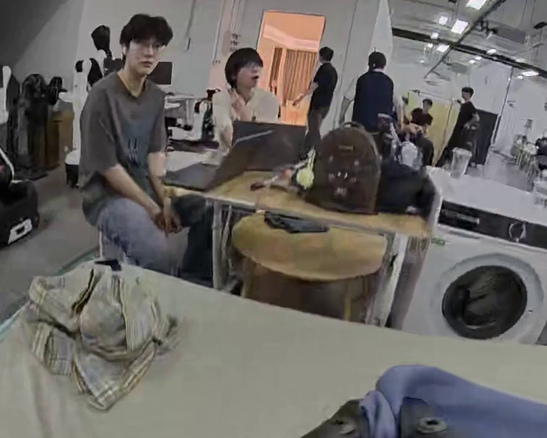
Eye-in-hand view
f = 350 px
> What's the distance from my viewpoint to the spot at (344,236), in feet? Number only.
6
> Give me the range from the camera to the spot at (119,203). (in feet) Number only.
5
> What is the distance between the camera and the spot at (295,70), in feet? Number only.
19
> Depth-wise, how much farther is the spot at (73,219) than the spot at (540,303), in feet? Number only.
6
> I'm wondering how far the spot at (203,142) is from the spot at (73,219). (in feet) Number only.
5
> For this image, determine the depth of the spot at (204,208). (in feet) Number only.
5
